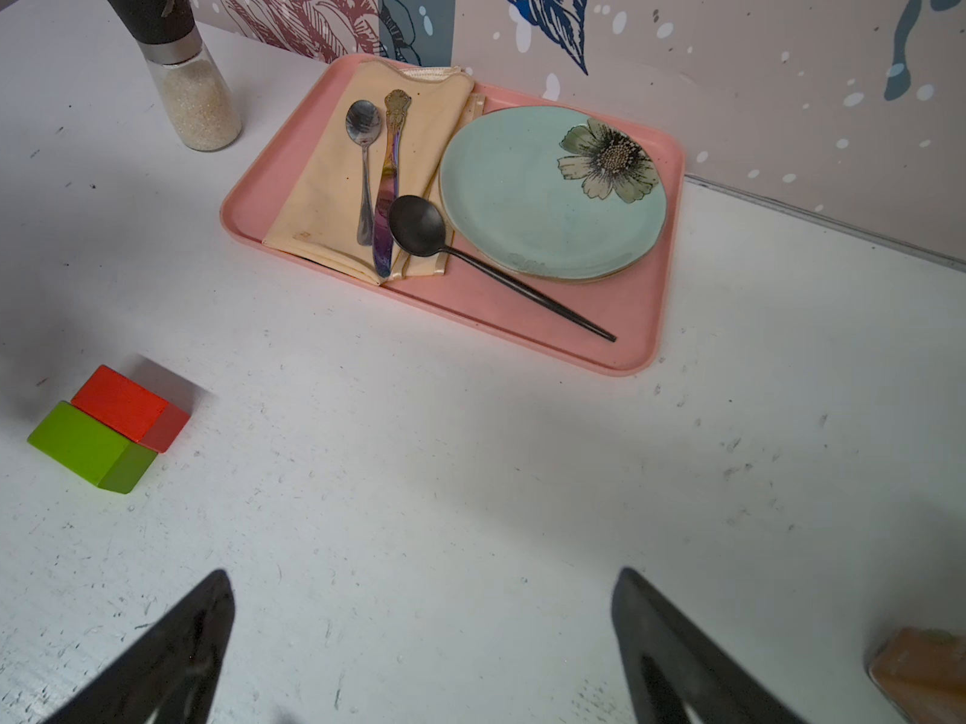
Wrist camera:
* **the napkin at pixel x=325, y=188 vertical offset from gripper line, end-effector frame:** 5 cm up
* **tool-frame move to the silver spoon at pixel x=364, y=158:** 6 cm left, then 7 cm up, then 37 cm forward
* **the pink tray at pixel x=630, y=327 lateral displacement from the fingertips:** 16 cm right
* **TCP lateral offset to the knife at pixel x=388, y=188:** 4 cm left
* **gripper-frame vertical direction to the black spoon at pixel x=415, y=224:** up
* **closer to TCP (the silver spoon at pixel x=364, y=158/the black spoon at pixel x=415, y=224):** the black spoon
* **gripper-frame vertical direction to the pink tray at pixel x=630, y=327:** down
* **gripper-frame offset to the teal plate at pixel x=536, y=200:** 10 cm right, then 4 cm up, then 33 cm forward
